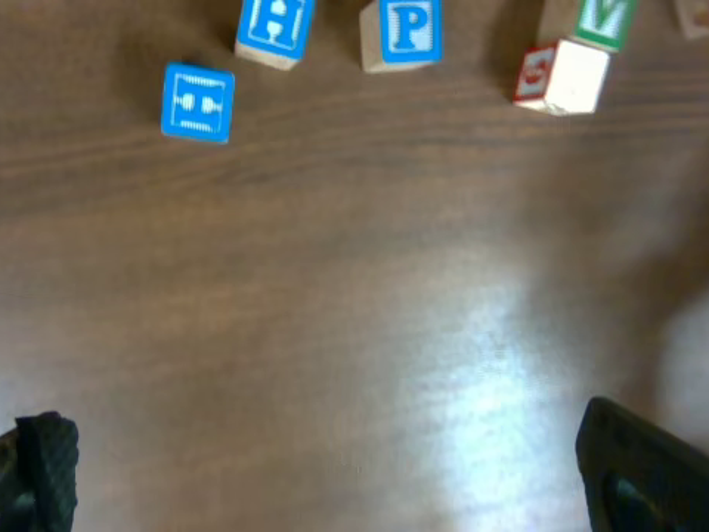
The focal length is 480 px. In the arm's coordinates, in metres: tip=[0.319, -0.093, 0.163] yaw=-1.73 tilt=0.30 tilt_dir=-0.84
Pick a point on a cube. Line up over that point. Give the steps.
Cube: pixel (389, 31)
Spot straight below the gripper: (248, 257)
Gap right in the picture ≈ 0.065 m
Gap up in the picture ≈ 0.113 m
Picture right, in the arm's axes = (cos(yaw), sin(yaw)) = (cos(-1.73), sin(-1.73)) = (-0.159, -0.987)
Picture up, in the arm's axes = (-sin(yaw), cos(yaw)) = (0.987, -0.159)
Move = gap right * picture right + gap up * picture up = 0.065 * (-0.159, -0.987) + 0.113 * (0.987, -0.159) = (0.101, -0.082) m
New position = tip + move = (0.319, -0.093) + (0.101, -0.082) = (0.420, -0.175) m
Distance to move = sqrt(0.101^2 + (-0.082)^2) = 0.130 m
Lined up already (within 0.02 m)? 0.130 >= 0.02, so no
